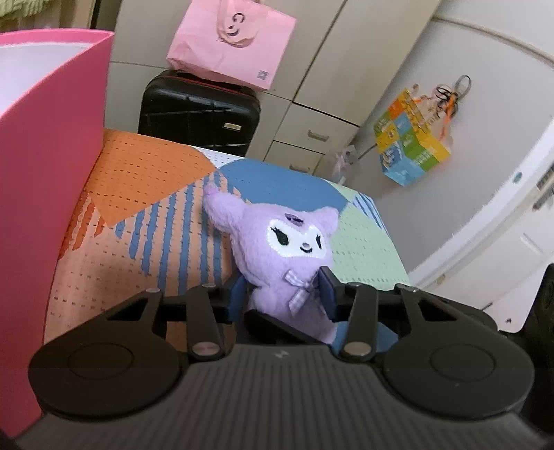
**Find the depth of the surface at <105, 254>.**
Estimated at 142 mm.

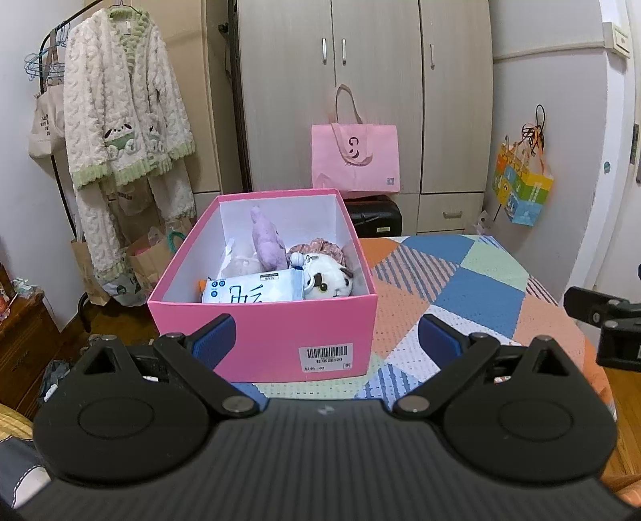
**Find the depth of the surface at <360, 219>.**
Estimated at 1022 mm.

